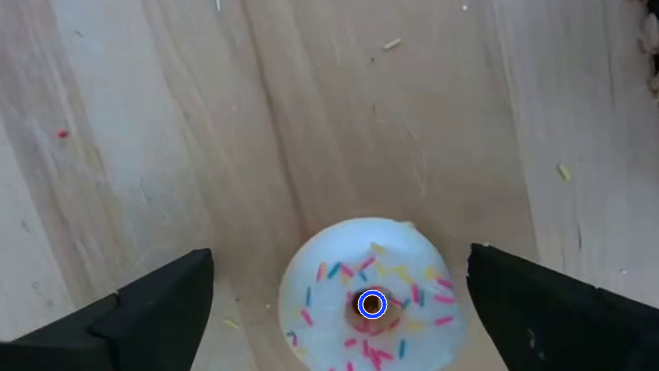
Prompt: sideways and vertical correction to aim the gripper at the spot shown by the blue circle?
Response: Right by 0.8cm, down by 0.6cm

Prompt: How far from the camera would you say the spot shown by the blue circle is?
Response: 9.7cm

